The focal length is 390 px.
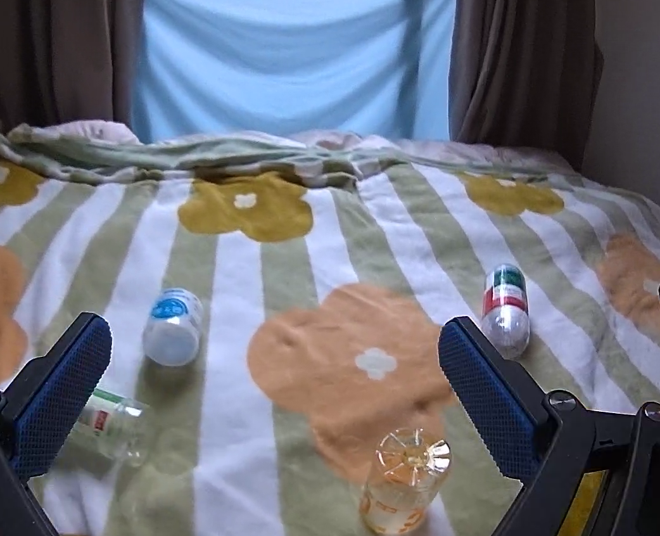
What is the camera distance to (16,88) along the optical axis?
77.9 centimetres

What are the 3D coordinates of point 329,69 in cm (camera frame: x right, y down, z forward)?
(1.2, -64.5, 116.3)

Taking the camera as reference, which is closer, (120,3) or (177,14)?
(120,3)

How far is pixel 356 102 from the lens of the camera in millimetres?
1242

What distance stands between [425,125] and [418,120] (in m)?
0.035

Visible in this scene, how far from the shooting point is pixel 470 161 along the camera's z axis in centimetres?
102.4

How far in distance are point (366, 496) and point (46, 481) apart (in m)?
0.274

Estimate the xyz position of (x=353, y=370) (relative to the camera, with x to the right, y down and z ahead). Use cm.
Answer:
(2.8, 11.5, 42.7)

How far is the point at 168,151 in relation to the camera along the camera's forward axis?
0.792 metres

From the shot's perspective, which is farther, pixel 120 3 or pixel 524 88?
pixel 524 88

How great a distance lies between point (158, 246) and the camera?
569mm

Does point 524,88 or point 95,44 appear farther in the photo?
point 524,88

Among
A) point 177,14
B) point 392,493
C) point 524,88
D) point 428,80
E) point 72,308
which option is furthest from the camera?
point 428,80

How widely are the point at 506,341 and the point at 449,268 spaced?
7.61 inches

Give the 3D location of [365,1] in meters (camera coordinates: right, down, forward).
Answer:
(0.145, -0.857, 1.061)

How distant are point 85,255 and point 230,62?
0.860 meters

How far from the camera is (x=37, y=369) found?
7.3 centimetres

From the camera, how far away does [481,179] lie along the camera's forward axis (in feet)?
2.660

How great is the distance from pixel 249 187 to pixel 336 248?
239 mm

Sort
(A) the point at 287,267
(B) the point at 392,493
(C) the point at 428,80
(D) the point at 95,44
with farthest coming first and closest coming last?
(C) the point at 428,80 → (D) the point at 95,44 → (A) the point at 287,267 → (B) the point at 392,493

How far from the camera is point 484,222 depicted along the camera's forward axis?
68.9cm

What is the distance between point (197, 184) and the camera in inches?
29.38

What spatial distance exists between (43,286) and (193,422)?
0.304m
